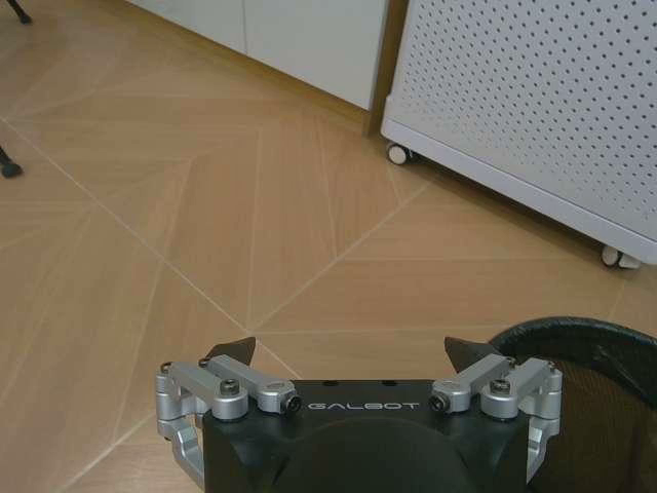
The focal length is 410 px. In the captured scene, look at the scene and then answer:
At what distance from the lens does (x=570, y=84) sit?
59.1 centimetres

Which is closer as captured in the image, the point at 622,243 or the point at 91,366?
the point at 91,366

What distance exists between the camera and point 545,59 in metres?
0.59

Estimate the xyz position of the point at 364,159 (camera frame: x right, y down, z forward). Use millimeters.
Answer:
(78, -203, 898)

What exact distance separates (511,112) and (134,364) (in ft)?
2.25

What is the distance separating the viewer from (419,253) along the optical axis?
71.2 cm

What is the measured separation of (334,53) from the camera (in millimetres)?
873

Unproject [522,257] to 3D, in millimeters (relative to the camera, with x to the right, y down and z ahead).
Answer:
(347, 11, 727)

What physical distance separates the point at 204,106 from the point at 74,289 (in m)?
0.59

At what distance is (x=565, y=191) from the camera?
677 mm

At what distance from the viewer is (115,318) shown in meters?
0.57

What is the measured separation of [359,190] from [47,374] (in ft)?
1.94

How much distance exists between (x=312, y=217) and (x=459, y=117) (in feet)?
1.06

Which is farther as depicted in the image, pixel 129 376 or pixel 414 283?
pixel 414 283

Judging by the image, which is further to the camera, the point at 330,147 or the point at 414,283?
the point at 330,147

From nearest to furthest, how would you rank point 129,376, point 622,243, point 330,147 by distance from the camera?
point 129,376
point 622,243
point 330,147

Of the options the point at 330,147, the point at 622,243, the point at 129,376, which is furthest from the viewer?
the point at 330,147

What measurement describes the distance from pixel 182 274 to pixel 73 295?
15.4cm

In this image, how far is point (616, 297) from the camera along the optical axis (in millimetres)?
678

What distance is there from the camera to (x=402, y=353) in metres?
0.57

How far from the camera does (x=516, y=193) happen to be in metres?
0.73

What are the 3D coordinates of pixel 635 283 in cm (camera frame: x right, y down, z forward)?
(53.9, 5.7, 70.5)

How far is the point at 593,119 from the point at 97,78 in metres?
1.14
